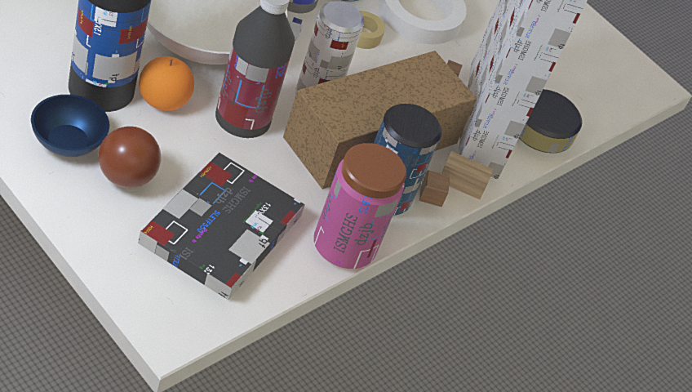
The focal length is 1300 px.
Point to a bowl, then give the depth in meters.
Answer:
(198, 26), 1.608 meters

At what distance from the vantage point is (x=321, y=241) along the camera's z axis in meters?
1.402

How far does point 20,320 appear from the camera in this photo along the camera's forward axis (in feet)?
7.070

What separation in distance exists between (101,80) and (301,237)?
0.282 metres

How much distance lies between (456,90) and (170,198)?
364 mm

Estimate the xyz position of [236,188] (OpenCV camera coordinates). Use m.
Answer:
(-0.120, -0.008, 1.424)

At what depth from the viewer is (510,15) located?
4.883ft

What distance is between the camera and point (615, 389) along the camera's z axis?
237.0cm

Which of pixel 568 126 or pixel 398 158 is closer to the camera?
pixel 398 158

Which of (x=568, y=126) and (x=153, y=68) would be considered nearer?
(x=153, y=68)

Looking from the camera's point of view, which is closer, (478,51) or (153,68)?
(153,68)

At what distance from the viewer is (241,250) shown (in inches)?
53.88

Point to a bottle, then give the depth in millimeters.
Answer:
(255,70), 1429 millimeters

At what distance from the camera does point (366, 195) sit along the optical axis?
1.326 m

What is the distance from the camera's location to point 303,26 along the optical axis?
1.663 metres

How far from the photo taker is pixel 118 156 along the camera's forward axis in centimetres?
136.7

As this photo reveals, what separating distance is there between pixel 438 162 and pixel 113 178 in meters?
0.401

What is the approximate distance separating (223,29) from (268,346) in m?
0.782

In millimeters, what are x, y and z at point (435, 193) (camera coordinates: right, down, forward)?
(103, -2, 1497)
